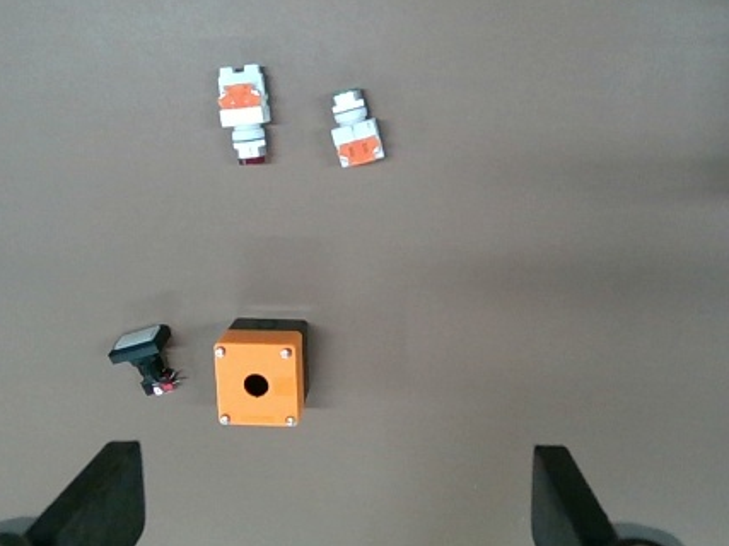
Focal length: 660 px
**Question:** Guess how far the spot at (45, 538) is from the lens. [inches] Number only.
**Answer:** 4.7

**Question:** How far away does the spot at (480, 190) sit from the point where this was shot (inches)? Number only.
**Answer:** 22.9

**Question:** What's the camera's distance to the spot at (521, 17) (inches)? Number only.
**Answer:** 21.2

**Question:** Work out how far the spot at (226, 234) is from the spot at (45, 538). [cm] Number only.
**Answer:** 50.6

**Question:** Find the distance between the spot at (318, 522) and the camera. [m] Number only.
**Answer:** 0.693

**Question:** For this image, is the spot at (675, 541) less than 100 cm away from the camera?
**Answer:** yes

